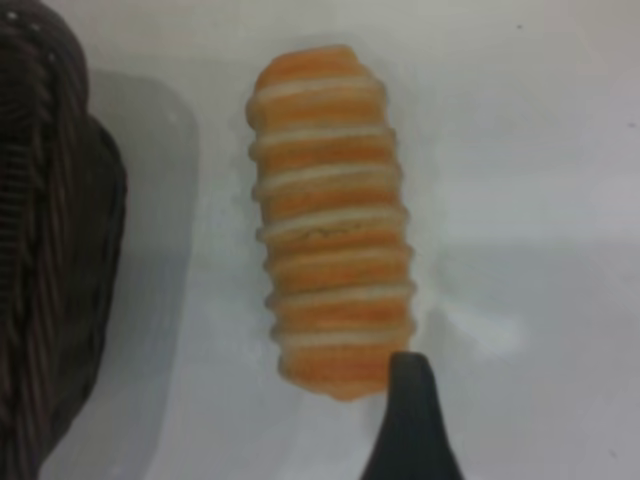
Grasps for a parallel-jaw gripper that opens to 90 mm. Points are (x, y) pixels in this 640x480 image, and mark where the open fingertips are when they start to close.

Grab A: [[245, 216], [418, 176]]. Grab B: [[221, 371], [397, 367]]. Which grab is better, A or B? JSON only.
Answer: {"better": "A", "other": "off_balance"}

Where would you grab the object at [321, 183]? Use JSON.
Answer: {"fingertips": [[239, 235], [431, 206]]}

